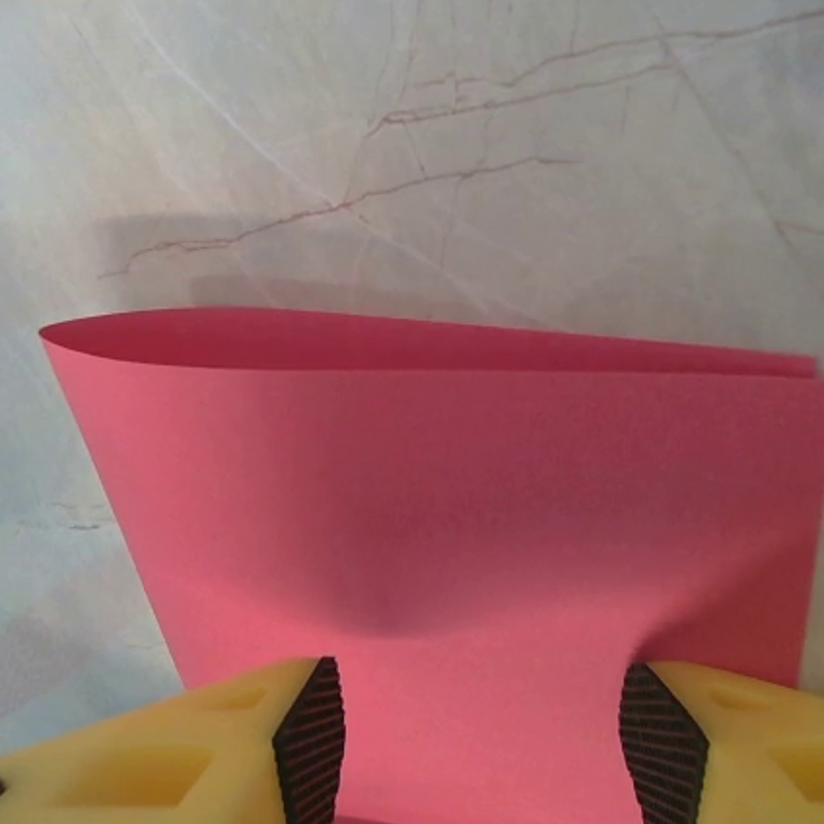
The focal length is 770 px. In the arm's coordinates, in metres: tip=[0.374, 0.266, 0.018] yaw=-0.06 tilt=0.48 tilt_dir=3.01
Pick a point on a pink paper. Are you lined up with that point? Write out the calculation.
Pink paper: pixel (482, 515)
Where the gripper would land: (506, 668)
Gap right in the image ~ -0.002 m
Gap up in the image ~ 0.023 m
Image right, in the arm's axes = (cos(yaw), sin(yaw)) = (cos(-0.06), sin(-0.06)) = (0.998, -0.060)
Image up, in the arm's axes = (-sin(yaw), cos(yaw)) = (0.060, 0.998)
Move = gap right * image right + gap up * image up = -0.002 * (0.998, -0.060) + 0.023 * (0.060, 0.998) = (-0.001, 0.023) m
Target = tip + move = (0.374, 0.266) + (-0.001, 0.023) = (0.373, 0.289) m
Length of the move = sqrt((-0.001)**2 + 0.023**2) = 0.023 m
Lined up (within 0.02 m)? 0.023 >= 0.02, so no
